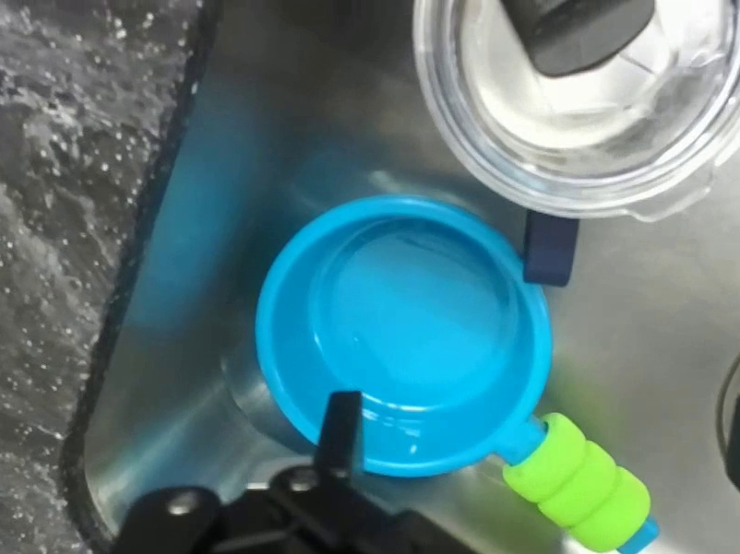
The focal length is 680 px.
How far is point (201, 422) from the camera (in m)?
0.274
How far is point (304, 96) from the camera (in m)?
0.265
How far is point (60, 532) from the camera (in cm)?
20.5
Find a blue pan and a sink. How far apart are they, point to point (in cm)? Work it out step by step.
Blue pan: at (401, 332), depth ≈ 31.3 cm
Sink: at (646, 304), depth ≈ 29.9 cm
Gap in the image plane ≈ 10.9 cm
Depth gap = 31.3 - 29.9 = 1.4 cm
Straight-line distance = √(gap in the image plane² + depth gap²) = √(10.9² + 1.4²) = 11.0 cm
